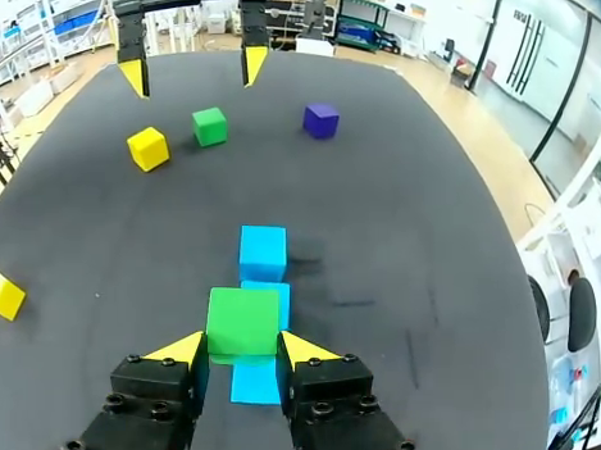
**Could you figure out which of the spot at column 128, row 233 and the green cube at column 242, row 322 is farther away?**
The spot at column 128, row 233

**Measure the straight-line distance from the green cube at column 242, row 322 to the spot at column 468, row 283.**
About 22.7 cm

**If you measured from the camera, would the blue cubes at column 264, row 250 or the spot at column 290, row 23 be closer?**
The blue cubes at column 264, row 250

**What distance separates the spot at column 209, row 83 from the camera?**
About 36.7 cm

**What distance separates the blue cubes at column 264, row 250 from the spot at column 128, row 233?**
About 12.1 cm

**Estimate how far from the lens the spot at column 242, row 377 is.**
About 12.9 cm

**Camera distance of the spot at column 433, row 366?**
About 17.3 cm

